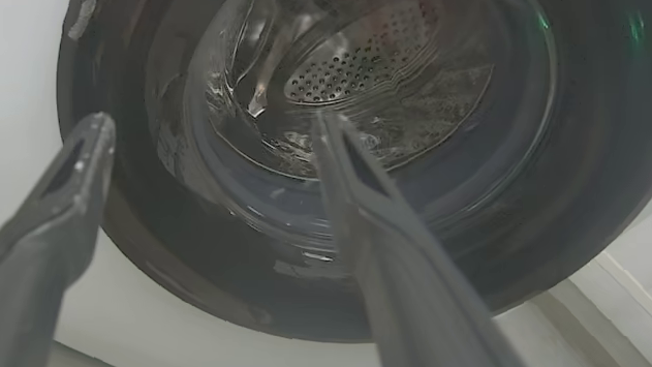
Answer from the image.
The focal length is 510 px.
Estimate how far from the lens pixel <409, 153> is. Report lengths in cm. 54.6 cm.
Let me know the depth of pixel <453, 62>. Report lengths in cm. 47.5 cm.
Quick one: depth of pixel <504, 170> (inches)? 20.0 in.
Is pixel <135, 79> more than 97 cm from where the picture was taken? No.
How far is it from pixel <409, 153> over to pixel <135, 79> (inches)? 11.3 in.
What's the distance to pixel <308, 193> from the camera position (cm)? 55.5 cm.
